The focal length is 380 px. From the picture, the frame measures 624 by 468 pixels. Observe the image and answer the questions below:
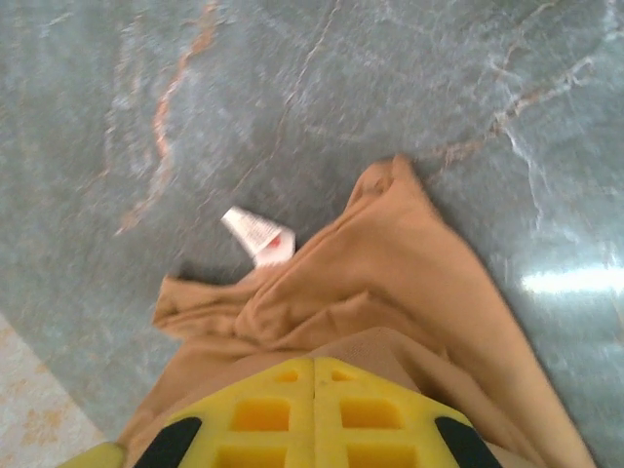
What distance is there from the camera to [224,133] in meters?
0.17

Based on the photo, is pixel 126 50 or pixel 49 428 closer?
pixel 126 50

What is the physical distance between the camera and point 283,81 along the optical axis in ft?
0.48

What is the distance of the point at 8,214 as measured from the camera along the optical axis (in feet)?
1.06

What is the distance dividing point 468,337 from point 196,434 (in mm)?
127

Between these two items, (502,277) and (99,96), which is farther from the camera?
(99,96)

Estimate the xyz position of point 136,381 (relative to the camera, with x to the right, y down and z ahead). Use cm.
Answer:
(-17.9, 15.0, 37.6)

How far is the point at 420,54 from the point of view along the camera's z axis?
120mm

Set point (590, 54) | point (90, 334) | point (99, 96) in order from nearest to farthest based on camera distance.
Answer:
point (590, 54) < point (99, 96) < point (90, 334)

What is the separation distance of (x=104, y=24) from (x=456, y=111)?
16.1 centimetres

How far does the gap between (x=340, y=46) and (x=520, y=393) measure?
154 millimetres

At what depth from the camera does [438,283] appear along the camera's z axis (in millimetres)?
152

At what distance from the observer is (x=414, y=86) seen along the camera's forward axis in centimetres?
12.6

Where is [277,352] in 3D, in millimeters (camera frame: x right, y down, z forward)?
(-21, 65, 204)

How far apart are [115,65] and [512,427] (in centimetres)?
24.4

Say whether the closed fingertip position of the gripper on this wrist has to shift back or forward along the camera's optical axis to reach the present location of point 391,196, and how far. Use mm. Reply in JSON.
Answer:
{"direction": "forward", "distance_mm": 48}

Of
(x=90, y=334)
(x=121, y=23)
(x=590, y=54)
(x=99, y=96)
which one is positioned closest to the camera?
(x=590, y=54)

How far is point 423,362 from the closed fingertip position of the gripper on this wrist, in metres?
0.08

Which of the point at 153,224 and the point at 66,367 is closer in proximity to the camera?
the point at 153,224

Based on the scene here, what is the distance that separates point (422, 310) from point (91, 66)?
19.9 cm

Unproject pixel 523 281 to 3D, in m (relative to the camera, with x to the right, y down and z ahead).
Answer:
(0.077, 0.019, 0.141)

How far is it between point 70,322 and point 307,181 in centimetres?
34.4

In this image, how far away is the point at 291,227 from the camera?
0.18 m

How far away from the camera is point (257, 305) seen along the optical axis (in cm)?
19.8

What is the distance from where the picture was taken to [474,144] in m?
0.13

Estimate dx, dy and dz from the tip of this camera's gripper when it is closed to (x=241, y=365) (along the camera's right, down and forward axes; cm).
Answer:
(-4.1, 3.9, 11.6)

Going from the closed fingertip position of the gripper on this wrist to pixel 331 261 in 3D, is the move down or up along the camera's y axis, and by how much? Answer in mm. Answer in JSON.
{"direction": "up", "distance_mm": 22}
